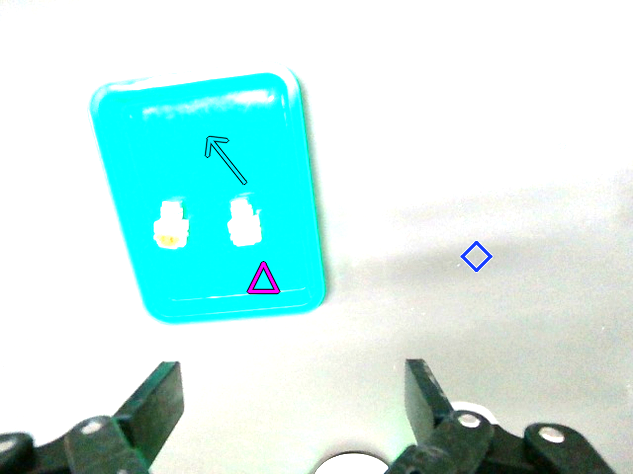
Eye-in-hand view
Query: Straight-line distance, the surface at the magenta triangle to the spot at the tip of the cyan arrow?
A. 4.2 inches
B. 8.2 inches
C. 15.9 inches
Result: B.
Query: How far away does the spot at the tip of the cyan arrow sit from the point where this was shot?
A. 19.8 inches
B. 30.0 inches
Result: A.
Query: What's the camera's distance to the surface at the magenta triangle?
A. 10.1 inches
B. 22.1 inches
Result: B.
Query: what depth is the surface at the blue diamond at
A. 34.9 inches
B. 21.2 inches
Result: B.
